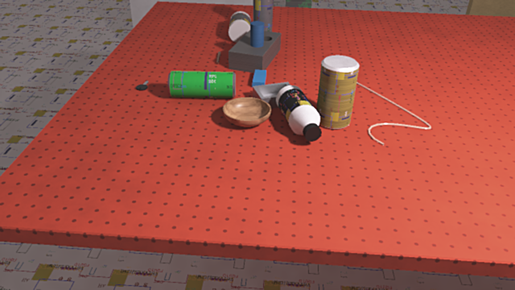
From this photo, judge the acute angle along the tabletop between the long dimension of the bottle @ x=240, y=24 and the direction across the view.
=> About 90°.
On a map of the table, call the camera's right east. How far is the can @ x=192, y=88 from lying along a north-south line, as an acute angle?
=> About 89°.
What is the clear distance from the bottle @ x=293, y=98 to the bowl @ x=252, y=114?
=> About 18 millimeters.
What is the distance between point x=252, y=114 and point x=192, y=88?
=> About 133 millimeters.
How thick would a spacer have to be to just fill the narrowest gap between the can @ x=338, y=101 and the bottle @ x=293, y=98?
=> About 8 millimeters.
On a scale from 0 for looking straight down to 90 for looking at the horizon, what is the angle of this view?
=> About 56°.
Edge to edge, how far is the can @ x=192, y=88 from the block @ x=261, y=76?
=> About 42 millimeters.
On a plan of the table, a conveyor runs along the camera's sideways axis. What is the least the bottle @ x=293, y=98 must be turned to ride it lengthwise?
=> About 76°.
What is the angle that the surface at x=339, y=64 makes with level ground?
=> About 1°.
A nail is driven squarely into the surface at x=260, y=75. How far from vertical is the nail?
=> About 1°.
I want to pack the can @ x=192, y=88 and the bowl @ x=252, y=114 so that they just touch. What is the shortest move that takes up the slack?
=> About 31 millimeters.
